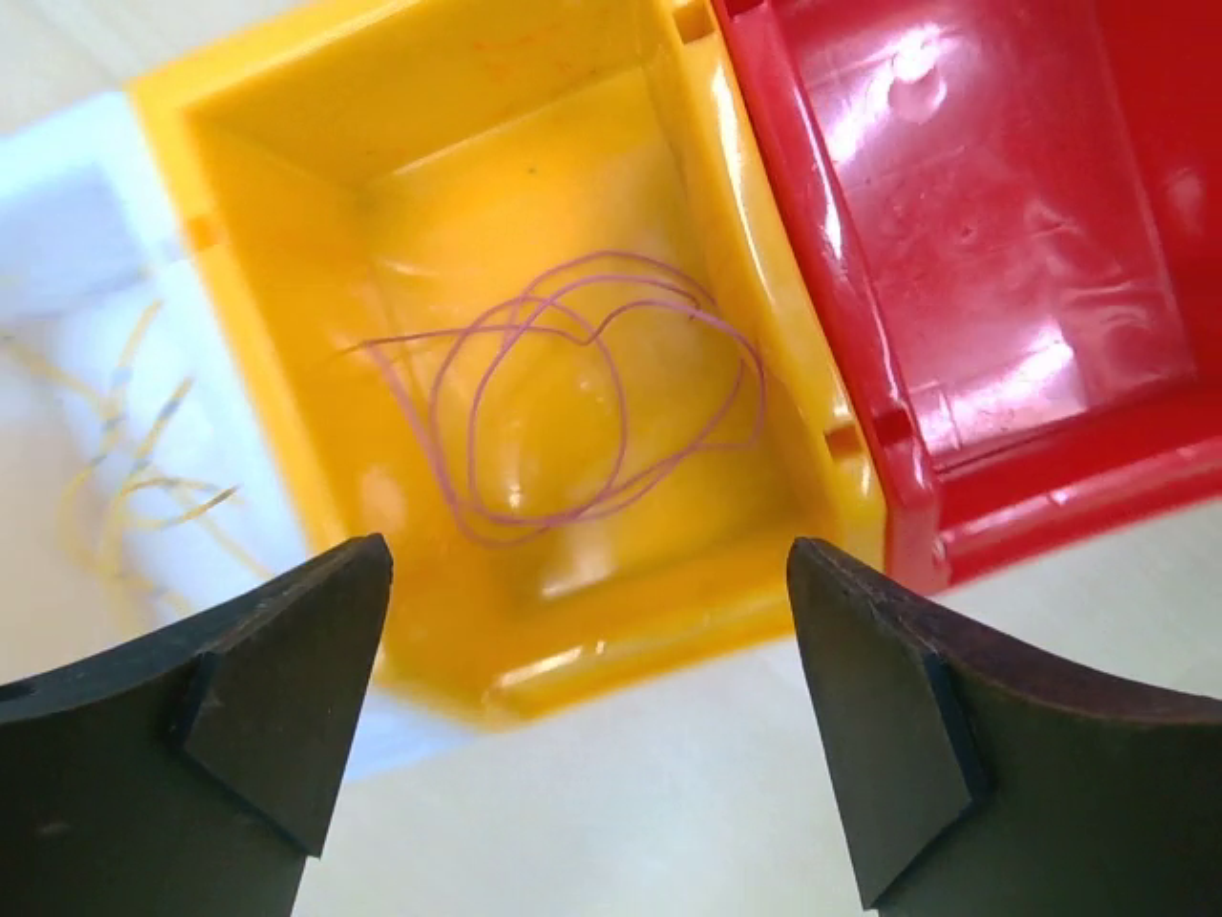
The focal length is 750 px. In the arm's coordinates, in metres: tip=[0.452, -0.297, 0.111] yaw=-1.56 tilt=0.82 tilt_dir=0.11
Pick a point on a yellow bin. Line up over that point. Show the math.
Yellow bin: at (379, 163)
Where the gripper would land: (628, 499)
Error right in the image: about -0.070 m
Error up in the image: about 0.099 m
Image right, in the arm's axes = (cos(yaw), sin(yaw)) = (cos(-1.56), sin(-1.56)) = (0.011, -1.000)
Image up, in the arm's axes = (-sin(yaw), cos(yaw)) = (1.000, 0.011)
Move = error right * image right + error up * image up = -0.070 * (0.011, -1.000) + 0.099 * (1.000, 0.011) = (0.098, 0.071) m
Goal = tip + move = (0.452, -0.297) + (0.098, 0.071) = (0.550, -0.226) m
Distance to move = sqrt(0.098^2 + 0.071^2) = 0.121 m
Lined up already (within 0.02 m)? 0.121 >= 0.02, so no
